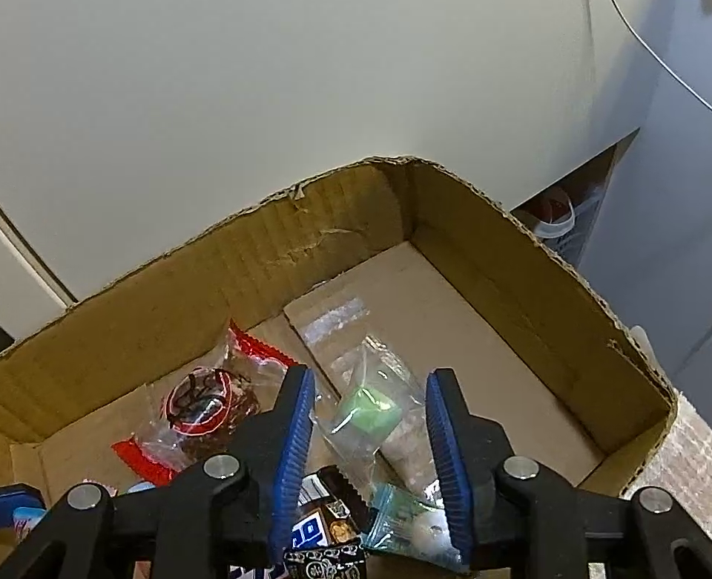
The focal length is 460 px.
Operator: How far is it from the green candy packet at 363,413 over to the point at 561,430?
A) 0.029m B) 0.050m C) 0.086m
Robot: C
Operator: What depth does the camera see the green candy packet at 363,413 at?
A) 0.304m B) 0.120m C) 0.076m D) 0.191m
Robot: D
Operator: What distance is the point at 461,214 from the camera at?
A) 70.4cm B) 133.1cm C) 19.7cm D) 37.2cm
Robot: C
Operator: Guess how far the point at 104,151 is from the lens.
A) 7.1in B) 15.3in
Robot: A
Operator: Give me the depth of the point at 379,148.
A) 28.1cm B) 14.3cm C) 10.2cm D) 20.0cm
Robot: A
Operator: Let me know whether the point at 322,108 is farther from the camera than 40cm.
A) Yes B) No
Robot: B
